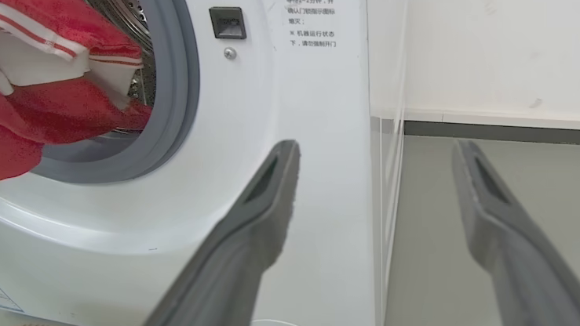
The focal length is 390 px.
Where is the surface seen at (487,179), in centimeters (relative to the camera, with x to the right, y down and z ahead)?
(4.8, 0.4, 8.7)

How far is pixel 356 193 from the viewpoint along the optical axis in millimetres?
310

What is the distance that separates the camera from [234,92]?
308 mm

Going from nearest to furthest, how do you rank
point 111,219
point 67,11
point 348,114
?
point 348,114 → point 67,11 → point 111,219

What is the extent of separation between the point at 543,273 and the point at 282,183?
0.194ft

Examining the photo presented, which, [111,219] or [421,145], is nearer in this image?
[111,219]

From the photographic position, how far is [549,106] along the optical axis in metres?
0.785

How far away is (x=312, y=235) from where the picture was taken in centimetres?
35.8

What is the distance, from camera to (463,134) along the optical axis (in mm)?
897

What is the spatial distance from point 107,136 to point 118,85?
7.9cm

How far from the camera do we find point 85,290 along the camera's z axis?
1.822ft

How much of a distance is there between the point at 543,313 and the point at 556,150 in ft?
3.144

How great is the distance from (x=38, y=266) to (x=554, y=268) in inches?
23.92

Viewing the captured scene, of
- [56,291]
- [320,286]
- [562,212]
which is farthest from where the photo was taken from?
[562,212]

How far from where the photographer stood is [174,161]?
0.382m

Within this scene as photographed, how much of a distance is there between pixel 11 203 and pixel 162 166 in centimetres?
23.2

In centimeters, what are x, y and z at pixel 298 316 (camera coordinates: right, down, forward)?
(1.1, 17.3, 45.5)

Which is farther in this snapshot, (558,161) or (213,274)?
(558,161)

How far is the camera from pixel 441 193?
0.783 meters

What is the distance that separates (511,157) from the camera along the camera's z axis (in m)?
0.824

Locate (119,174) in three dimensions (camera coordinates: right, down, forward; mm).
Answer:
(-161, 9, 412)

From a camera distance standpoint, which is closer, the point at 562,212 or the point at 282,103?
the point at 282,103

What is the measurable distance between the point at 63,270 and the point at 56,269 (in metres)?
0.012
